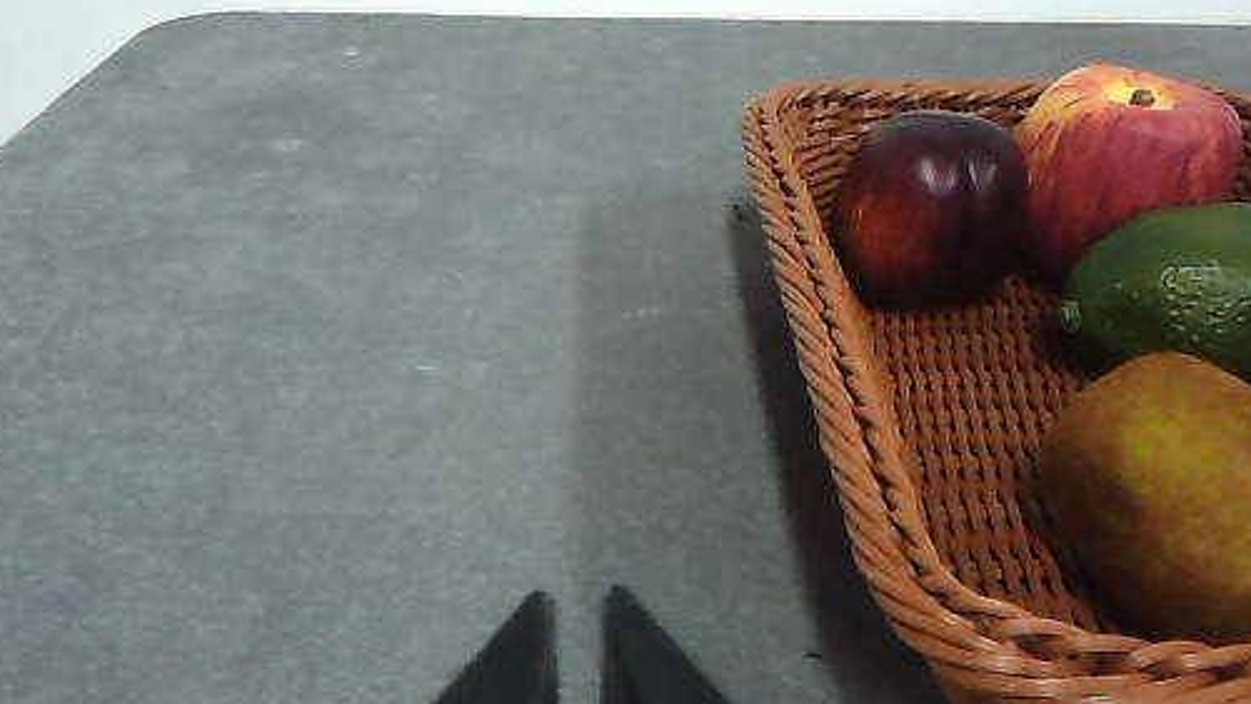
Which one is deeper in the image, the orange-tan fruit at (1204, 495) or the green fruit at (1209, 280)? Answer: the green fruit
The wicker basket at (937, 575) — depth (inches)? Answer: about 8.1 in
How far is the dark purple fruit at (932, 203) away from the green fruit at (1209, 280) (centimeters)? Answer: about 8.1 cm
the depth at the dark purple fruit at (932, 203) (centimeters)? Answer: about 35.9 cm
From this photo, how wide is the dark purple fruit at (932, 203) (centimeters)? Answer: about 6.1 cm
